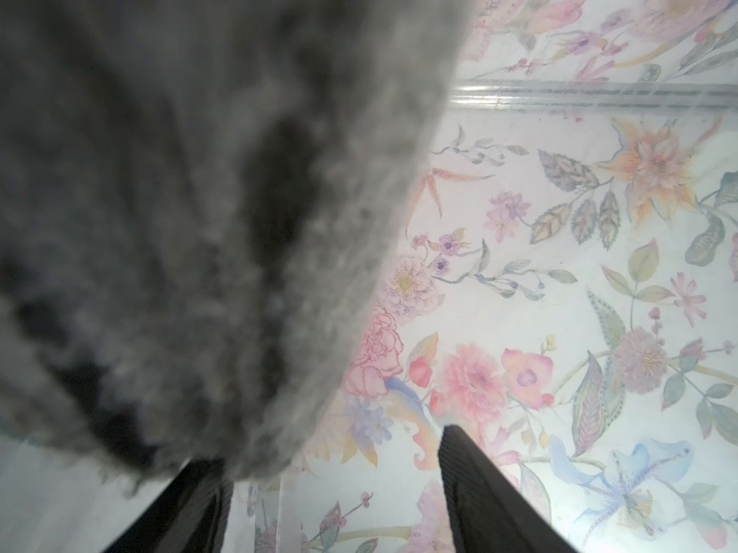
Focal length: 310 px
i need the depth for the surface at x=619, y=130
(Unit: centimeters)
63.1
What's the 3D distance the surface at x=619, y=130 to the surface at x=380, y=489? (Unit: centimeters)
74.3
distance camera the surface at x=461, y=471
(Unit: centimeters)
8.4
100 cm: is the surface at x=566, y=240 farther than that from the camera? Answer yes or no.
No.
